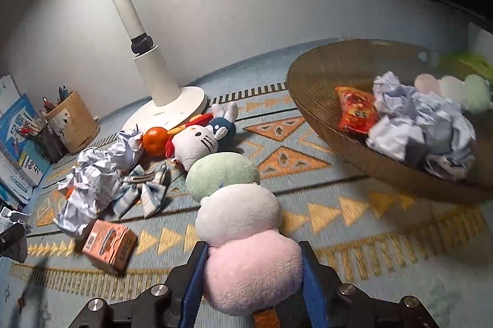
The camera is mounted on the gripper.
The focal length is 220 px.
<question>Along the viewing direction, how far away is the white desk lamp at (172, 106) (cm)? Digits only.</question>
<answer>33.2</answer>
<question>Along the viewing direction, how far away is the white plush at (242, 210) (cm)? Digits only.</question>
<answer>11.8</answer>
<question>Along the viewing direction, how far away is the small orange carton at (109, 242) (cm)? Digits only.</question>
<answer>17.7</answer>
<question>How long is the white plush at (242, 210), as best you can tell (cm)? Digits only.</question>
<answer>4.9</answer>
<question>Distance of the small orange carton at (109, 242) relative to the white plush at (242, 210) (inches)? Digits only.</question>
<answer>5.8</answer>
